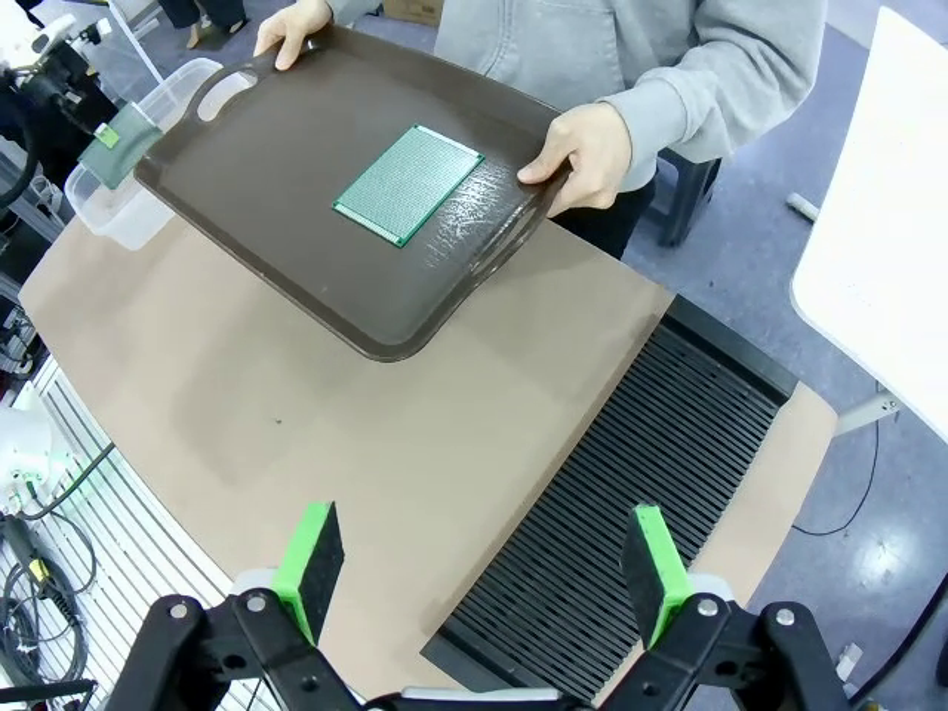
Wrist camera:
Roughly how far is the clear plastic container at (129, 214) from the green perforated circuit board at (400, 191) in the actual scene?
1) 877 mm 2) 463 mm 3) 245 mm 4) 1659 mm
2
